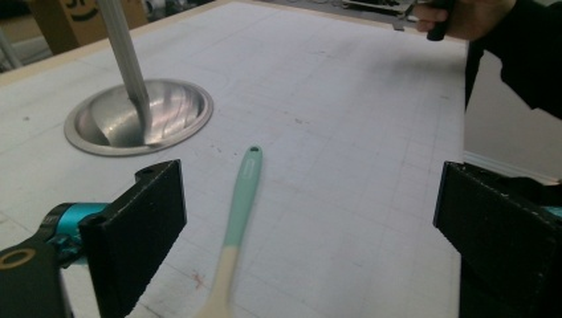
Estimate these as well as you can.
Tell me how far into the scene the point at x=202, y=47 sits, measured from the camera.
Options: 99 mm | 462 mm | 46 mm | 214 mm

462 mm

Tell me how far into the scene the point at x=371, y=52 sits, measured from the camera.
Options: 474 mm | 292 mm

474 mm

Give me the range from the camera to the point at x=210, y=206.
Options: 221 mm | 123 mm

221 mm

